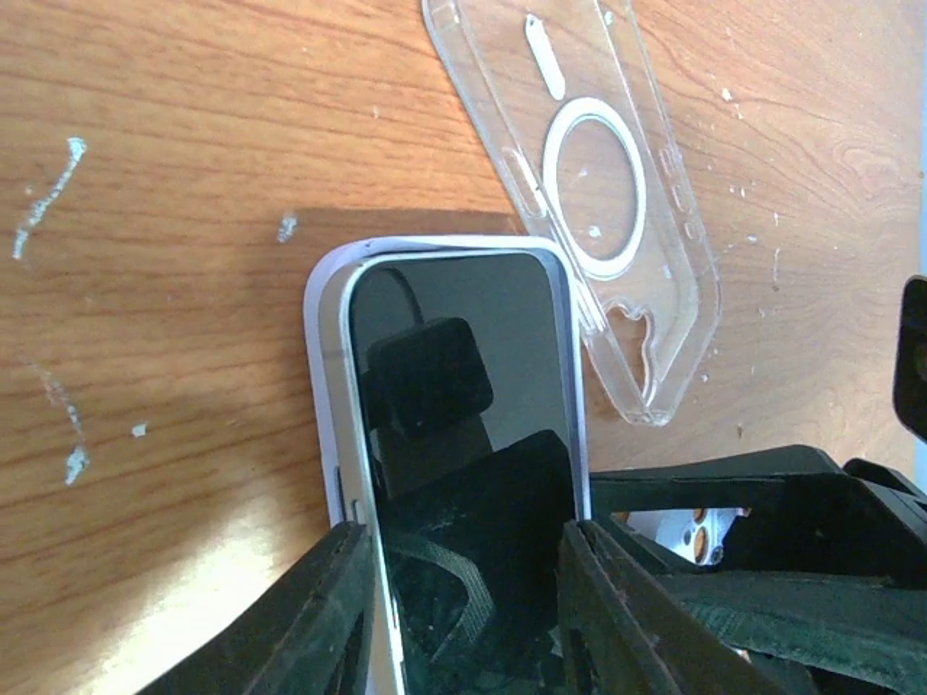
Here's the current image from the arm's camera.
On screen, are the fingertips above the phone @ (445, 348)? No.
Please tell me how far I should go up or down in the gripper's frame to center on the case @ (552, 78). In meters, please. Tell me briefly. Just 0.074 meters up.
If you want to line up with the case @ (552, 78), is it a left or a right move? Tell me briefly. Going by the photo, right.
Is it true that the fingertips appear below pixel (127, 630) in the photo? No.
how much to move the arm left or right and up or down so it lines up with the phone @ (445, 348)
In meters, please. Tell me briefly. 0.005 meters to the left and 0.023 meters up, roughly.
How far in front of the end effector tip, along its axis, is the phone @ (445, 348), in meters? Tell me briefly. Close to 0.034 meters.
